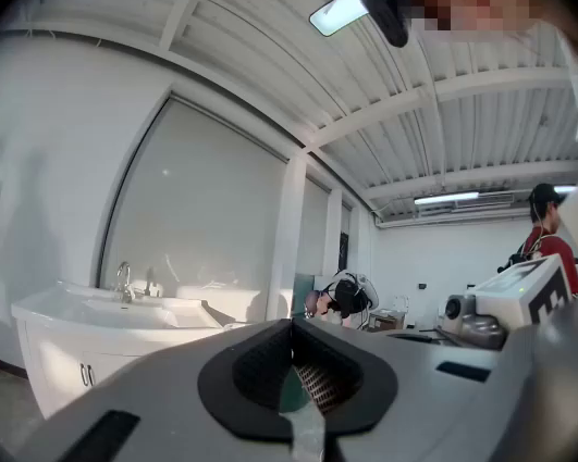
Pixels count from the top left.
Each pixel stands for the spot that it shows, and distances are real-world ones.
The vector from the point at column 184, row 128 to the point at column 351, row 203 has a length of 2.81 metres.
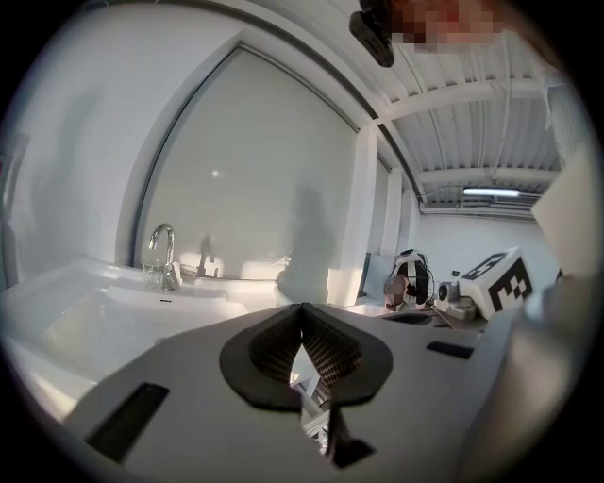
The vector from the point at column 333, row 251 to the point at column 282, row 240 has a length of 0.52 metres.
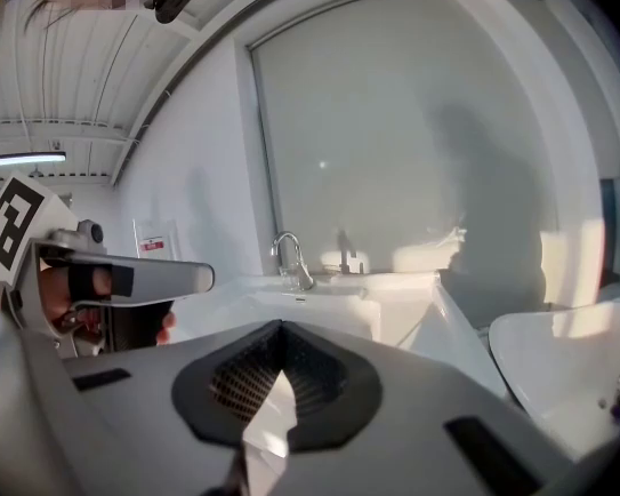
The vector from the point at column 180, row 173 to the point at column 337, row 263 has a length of 1.26 metres.
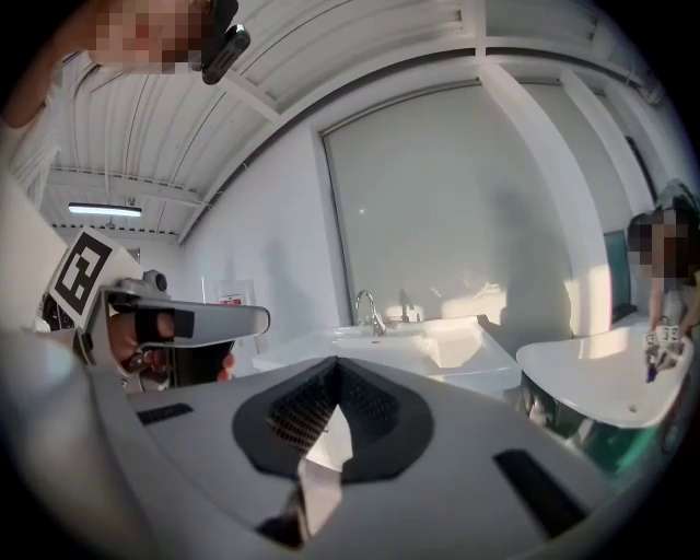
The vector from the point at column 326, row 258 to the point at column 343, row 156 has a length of 0.83 metres.
